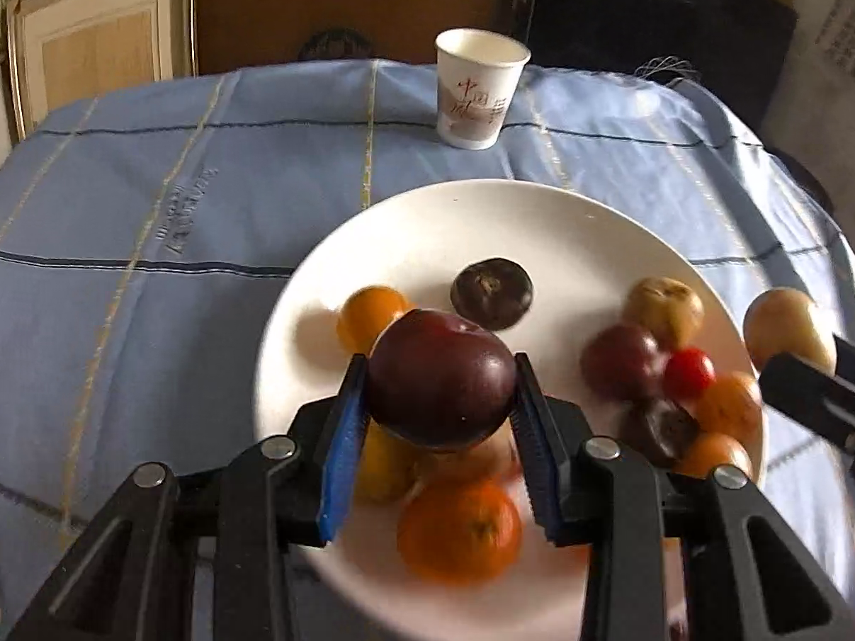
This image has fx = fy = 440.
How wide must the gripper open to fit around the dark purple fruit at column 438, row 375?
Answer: Just about 3.8 cm.
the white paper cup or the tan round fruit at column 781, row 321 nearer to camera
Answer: The tan round fruit is closer to the camera.
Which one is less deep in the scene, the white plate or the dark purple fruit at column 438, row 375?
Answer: Going with the dark purple fruit.
